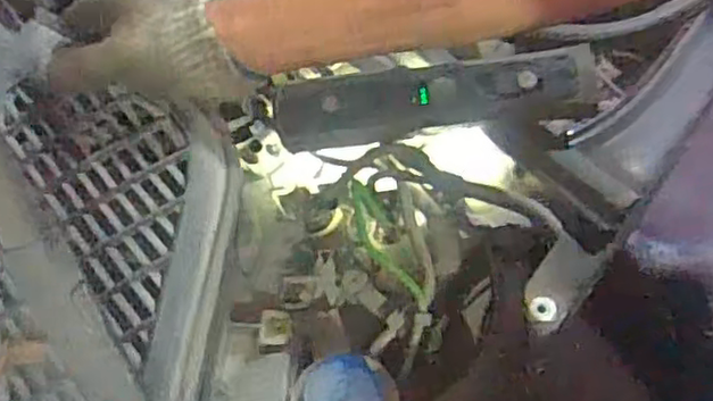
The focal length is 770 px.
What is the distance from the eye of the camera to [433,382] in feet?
1.639

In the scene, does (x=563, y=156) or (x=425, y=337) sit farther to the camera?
(x=563, y=156)

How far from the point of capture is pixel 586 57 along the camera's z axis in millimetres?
546

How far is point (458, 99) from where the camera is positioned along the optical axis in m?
0.553

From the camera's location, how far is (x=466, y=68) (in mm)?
553

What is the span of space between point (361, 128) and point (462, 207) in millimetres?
94

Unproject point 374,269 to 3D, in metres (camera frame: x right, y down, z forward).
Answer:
(0.013, 0.051, 0.563)

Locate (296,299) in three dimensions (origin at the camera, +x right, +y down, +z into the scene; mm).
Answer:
(-43, 70, 543)

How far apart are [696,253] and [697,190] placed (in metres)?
0.048

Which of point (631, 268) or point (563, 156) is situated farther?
point (563, 156)

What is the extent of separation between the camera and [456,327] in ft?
1.678

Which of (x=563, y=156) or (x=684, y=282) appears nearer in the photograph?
(x=684, y=282)

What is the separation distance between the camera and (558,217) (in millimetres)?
539

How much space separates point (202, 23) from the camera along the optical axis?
18.79 inches

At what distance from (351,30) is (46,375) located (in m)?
0.276

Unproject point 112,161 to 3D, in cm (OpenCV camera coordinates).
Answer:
(-15.9, -2.5, 49.7)

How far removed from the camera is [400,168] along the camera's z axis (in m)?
0.567

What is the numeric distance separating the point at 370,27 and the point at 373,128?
0.326 ft

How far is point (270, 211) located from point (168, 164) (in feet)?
0.396

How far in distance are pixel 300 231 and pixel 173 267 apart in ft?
0.448

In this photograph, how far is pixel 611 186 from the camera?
0.534 m
